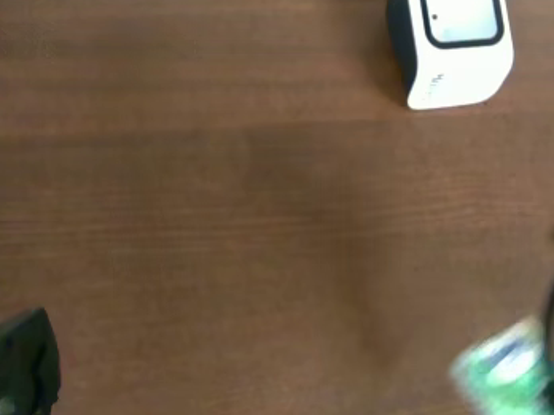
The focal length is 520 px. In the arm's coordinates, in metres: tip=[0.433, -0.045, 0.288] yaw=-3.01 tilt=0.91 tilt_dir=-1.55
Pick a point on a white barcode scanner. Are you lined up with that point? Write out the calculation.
White barcode scanner: pixel (448, 23)
Going straight down, the gripper lands at: (250, 384)
Error right in the picture ≈ 0.149 m
Error up in the picture ≈ 0.282 m
Picture right, in the arm's axes = (cos(yaw), sin(yaw)) = (cos(-3.01), sin(-3.01)) = (-0.991, -0.131)
Picture up, in the arm's axes = (-sin(yaw), cos(yaw)) = (0.131, -0.991)
Move = error right * picture right + error up * picture up = 0.149 * (-0.991, -0.131) + 0.282 * (0.131, -0.991) = (-0.111, -0.299) m
Target = tip + move = (0.433, -0.045) + (-0.111, -0.299) = (0.322, -0.344) m
Length of the move = sqrt((-0.111)^2 + (-0.299)^2) = 0.319 m
Lined up (within 0.02 m)? 0.319 >= 0.02, so no
